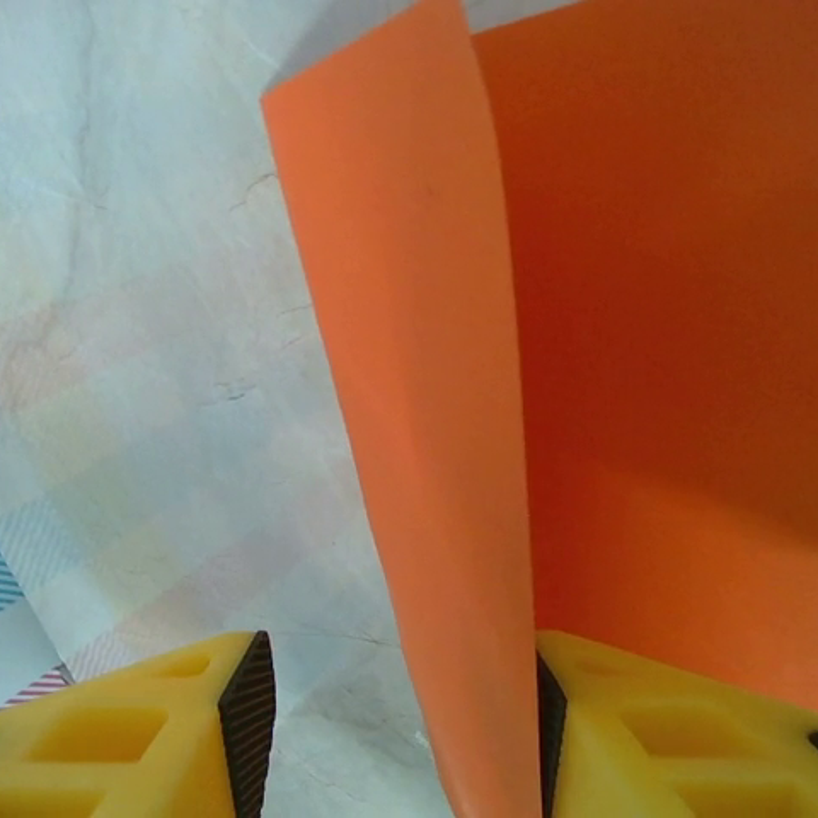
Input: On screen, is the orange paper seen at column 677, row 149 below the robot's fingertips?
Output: no
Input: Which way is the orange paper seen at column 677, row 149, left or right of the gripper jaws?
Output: right
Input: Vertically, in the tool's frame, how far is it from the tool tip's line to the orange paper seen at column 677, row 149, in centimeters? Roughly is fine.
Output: 7 up
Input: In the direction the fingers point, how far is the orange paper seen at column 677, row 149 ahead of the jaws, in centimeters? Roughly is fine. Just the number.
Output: 2
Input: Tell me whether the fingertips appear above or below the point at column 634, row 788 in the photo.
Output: above
